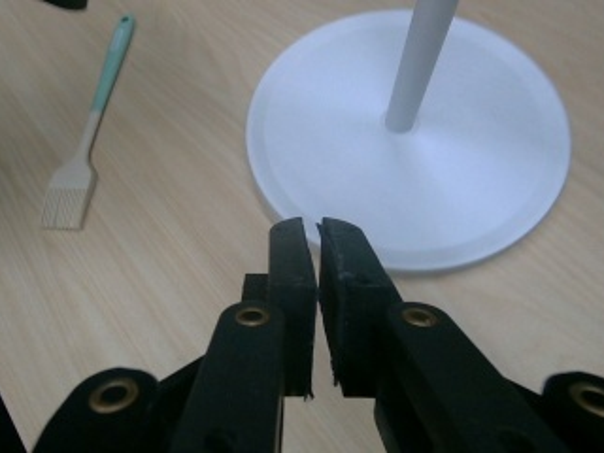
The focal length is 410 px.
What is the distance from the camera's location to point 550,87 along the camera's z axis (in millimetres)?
285

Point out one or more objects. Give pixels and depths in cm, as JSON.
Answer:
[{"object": "brush", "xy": [85, 133], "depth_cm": 29.9}]

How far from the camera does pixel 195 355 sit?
9.35 inches

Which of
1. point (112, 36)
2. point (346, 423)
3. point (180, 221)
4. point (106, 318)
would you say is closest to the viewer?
point (346, 423)

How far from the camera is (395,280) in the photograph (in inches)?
9.81

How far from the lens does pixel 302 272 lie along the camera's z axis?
0.08 meters

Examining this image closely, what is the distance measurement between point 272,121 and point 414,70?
4.01 inches

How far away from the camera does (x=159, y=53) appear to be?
0.33 metres

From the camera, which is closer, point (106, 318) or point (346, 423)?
point (346, 423)

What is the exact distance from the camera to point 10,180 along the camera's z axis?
0.29 metres

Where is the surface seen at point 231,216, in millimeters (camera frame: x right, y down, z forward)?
(-47, -7, 272)

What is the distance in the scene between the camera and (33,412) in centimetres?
22.8

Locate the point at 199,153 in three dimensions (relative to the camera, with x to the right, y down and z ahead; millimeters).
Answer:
(-75, -53, 292)

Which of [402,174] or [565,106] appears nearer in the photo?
[402,174]

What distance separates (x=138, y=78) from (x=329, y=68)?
15.4 cm

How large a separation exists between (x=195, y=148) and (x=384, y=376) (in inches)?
9.97

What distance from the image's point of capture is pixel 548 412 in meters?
0.06

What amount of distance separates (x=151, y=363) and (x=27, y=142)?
20.5 centimetres
